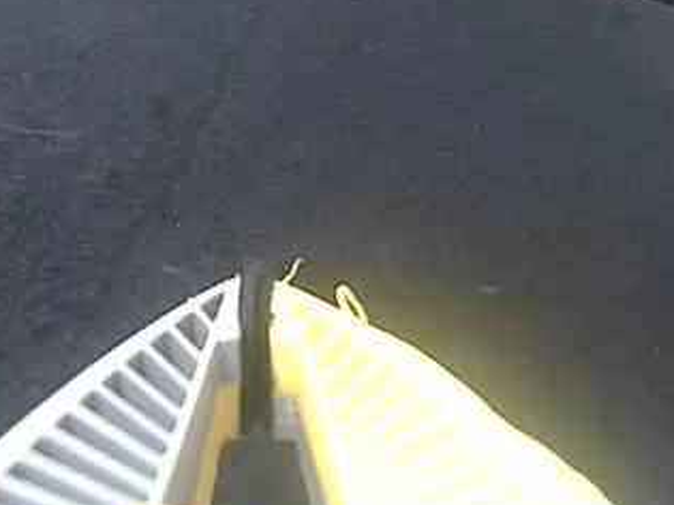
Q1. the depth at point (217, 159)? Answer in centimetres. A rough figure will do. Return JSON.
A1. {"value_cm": 36}

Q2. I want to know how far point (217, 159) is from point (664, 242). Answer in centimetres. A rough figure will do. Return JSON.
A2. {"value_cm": 17}

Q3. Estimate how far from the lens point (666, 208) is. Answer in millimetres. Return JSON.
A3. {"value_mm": 382}

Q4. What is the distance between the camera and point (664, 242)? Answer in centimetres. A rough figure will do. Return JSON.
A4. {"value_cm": 37}

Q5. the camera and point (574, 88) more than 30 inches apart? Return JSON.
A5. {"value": false}

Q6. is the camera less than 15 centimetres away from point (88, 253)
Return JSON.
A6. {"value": false}

